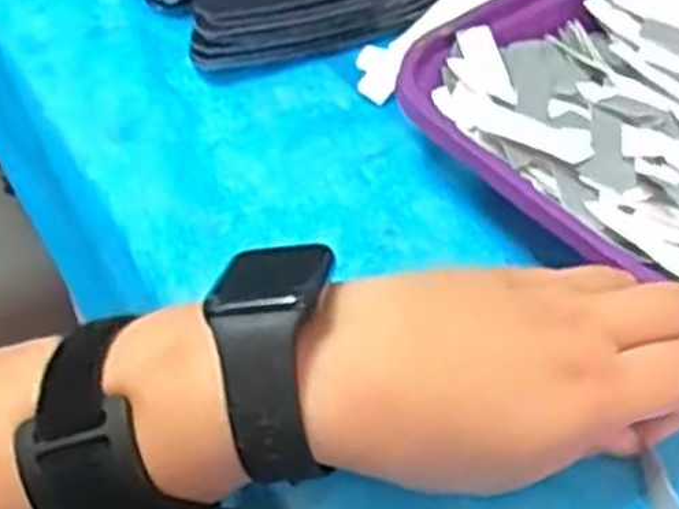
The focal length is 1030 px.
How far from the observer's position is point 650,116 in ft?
1.371

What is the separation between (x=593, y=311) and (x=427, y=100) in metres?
0.142

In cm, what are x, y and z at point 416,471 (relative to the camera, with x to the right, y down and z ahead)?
(2.2, 6.2, 28.9)

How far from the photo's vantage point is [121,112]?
455 millimetres

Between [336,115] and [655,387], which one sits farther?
[336,115]

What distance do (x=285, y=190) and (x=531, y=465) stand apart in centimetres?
17.8

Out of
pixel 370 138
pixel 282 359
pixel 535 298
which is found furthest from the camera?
pixel 370 138

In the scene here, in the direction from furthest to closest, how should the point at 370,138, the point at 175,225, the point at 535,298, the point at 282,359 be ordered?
1. the point at 370,138
2. the point at 175,225
3. the point at 535,298
4. the point at 282,359

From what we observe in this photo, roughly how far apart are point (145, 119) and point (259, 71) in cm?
6.4

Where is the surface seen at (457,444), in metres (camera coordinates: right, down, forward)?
(0.033, 0.053, 0.285)

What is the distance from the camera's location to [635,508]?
0.325m

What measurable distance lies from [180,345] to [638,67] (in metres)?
0.255

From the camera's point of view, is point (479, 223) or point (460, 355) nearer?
point (460, 355)

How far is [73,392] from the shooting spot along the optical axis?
0.299 meters

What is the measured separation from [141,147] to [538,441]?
0.743 feet

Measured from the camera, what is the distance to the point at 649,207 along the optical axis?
374mm

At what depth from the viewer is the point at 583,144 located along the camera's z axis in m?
0.392

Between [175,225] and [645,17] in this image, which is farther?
[645,17]

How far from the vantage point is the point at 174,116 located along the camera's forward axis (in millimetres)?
454

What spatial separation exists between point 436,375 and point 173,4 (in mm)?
300

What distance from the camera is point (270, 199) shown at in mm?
428

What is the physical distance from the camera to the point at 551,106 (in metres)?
0.415

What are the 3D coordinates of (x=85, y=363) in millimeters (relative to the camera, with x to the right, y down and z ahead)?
(-73, 32, 304)
